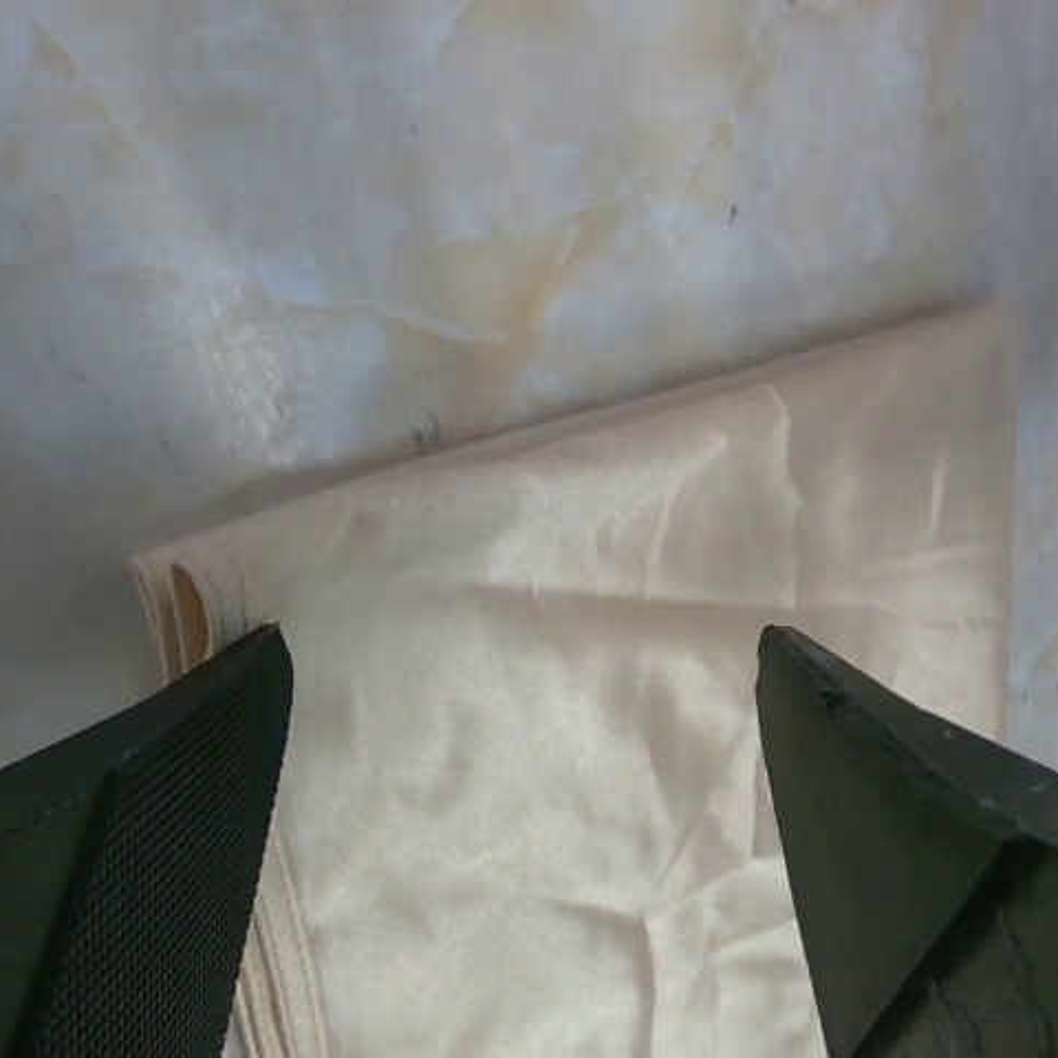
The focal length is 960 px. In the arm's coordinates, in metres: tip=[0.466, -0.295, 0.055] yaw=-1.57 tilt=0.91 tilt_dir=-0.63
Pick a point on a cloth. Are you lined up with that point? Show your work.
Cloth: at (525, 891)
Where the gripper would land, going straight down: (419, 611)
Gap right in the image: about 0.029 m
Gap up in the image: about -0.068 m
Image right, in the arm's axes = (cos(yaw), sin(yaw)) = (cos(-1.57), sin(-1.57)) = (0.001, -1.000)
Image up, in the arm's axes = (-sin(yaw), cos(yaw)) = (1.000, 0.001)
Move = gap right * image right + gap up * image up = 0.029 * (0.001, -1.000) + (-0.068) * (1.000, 0.001) = (-0.068, -0.029) m
Target = tip + move = (0.466, -0.295) + (-0.068, -0.029) = (0.398, -0.324) m
Length of the move = sqrt((-0.068)^2 + (-0.029)^2) = 0.074 m
Lined up (within 0.02 m)? 0.074 >= 0.02, so no
